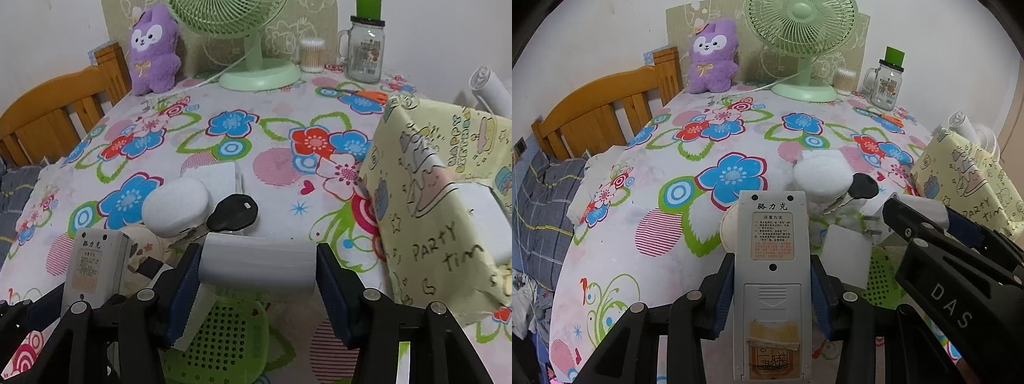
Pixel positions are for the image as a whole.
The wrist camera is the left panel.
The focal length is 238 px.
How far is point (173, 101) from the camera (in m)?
0.423
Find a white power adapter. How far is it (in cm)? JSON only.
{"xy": [259, 264], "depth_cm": 10.5}
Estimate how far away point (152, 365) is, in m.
0.045
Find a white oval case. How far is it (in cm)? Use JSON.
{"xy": [176, 207], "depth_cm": 16.2}
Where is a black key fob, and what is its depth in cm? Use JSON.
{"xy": [232, 212], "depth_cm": 17.1}
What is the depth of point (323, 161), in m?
0.255
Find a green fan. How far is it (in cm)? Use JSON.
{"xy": [228, 1], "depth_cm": 27.1}
